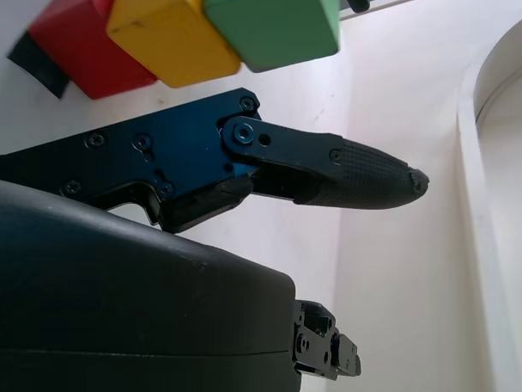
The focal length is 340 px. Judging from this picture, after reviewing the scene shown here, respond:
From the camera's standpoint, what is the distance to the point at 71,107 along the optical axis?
0.616 ft

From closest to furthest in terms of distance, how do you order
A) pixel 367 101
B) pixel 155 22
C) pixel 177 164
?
pixel 177 164 → pixel 155 22 → pixel 367 101

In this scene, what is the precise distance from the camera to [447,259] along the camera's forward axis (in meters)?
0.604

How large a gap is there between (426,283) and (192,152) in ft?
2.030

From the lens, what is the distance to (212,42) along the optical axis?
6.14 inches

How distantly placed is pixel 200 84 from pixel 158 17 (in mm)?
154

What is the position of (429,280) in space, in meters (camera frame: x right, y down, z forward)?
(0.303, 0.152, 0.597)

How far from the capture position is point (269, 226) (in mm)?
405

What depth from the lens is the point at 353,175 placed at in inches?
4.05

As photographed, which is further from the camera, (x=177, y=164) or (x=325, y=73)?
(x=325, y=73)

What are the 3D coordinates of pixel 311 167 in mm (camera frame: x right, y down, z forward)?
(15, -8, 99)

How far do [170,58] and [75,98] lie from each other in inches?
2.53

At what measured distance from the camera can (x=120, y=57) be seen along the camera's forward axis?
172 mm

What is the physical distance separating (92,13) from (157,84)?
3.82 inches

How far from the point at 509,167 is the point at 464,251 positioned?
21.7 centimetres

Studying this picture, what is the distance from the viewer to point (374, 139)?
0.783 meters

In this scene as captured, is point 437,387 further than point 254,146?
Yes

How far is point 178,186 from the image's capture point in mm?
88

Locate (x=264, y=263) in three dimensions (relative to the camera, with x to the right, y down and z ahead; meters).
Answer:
(0.005, 0.077, 0.390)

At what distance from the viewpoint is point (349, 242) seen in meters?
0.672

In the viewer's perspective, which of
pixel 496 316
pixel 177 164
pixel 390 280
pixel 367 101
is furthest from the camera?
pixel 367 101

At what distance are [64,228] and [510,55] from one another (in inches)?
37.83

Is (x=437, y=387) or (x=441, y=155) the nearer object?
(x=437, y=387)
